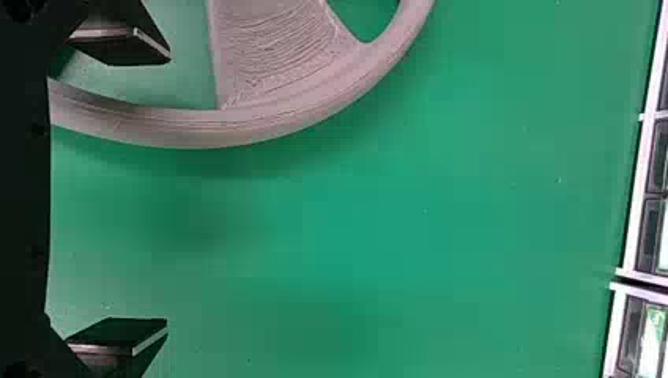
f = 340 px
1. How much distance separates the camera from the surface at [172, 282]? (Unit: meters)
~0.212 meters
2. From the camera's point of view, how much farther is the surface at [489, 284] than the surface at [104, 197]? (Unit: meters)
~0.085 meters
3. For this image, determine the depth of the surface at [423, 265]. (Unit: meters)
~0.263 meters
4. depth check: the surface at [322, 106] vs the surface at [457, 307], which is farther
The surface at [457, 307]
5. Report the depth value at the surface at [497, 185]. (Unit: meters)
~0.288 meters
